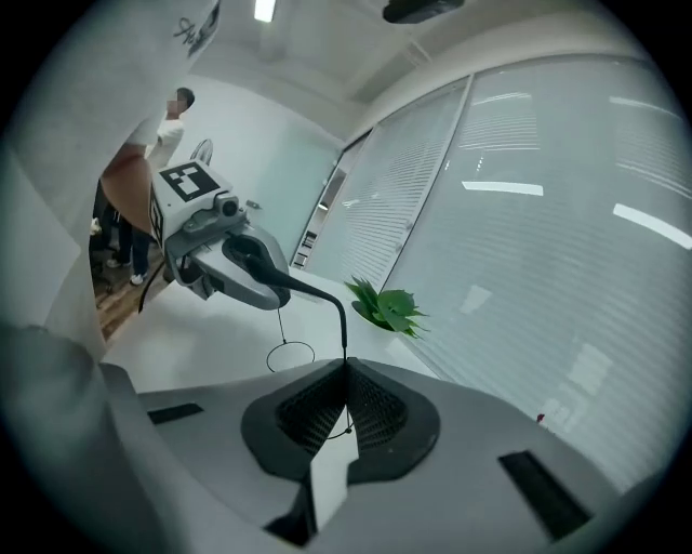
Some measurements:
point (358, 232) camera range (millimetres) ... 979
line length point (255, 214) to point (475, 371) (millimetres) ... 2594
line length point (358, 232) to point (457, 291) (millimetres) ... 695
